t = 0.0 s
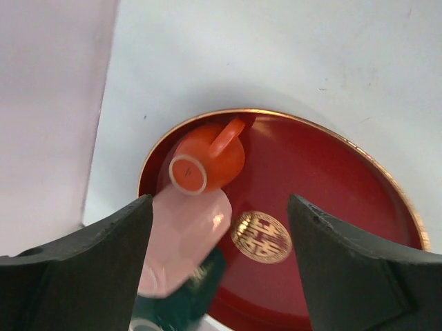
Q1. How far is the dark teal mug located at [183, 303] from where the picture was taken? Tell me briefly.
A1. 10.3 inches from the camera.

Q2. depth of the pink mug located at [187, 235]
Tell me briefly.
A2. 9.5 inches or so.

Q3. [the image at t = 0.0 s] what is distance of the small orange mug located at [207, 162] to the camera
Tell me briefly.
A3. Around 9.0 inches.

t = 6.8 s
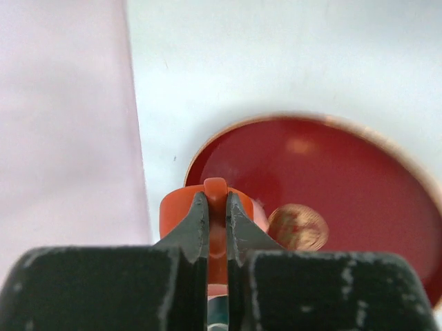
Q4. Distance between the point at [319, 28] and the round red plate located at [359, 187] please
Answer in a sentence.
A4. It's about 6.1 inches.

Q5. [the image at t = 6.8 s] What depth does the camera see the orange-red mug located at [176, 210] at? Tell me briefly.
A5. 5.9 inches.

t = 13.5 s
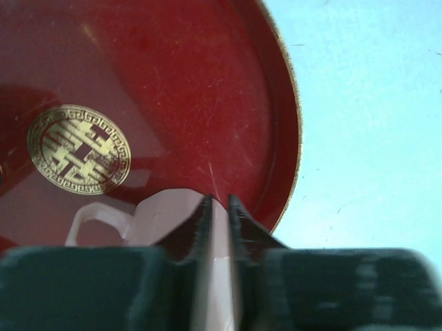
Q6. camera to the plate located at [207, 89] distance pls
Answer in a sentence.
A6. I'd estimate 6.9 inches.

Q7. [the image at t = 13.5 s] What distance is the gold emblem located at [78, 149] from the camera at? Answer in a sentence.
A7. The gold emblem located at [78, 149] sits about 7.5 inches away.

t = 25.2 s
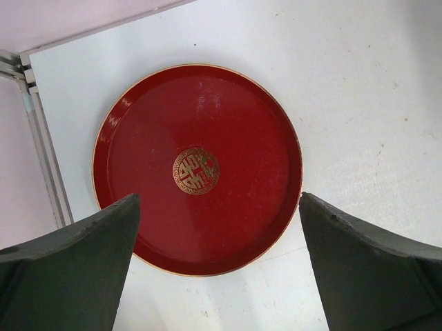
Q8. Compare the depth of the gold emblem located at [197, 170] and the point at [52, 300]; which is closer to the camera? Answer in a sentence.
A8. The point at [52, 300] is closer to the camera.

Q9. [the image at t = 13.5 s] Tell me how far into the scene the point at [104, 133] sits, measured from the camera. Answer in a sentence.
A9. It's 7.3 inches away.

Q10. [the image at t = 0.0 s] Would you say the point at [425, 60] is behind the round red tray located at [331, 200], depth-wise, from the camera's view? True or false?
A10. false

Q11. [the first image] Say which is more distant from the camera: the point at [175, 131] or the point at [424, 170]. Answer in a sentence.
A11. I think the point at [175, 131].

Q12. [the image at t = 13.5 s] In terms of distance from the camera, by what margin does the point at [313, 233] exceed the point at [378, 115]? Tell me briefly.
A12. Around 2.2 inches deeper.

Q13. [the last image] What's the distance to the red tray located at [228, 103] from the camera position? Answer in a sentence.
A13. The depth is 15.5 inches.

